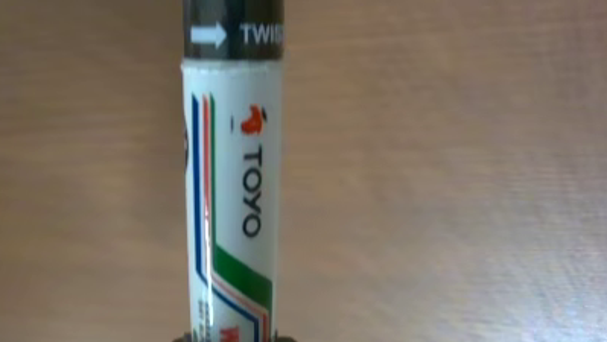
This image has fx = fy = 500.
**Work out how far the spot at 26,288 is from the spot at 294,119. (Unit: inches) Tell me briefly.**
Between the spot at 26,288 and the spot at 294,119, the distance is 5.3 in.

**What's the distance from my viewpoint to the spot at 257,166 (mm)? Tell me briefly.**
In this image, the depth of the spot at 257,166 is roughly 69 mm.

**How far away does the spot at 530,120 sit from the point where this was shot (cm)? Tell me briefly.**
The distance between the lens and the spot at 530,120 is 15.7 cm.

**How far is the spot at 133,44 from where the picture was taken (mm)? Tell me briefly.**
The distance from the camera to the spot at 133,44 is 170 mm.

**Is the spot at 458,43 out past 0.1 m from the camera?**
Yes.

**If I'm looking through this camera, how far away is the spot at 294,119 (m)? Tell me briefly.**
The spot at 294,119 is at a depth of 0.167 m.

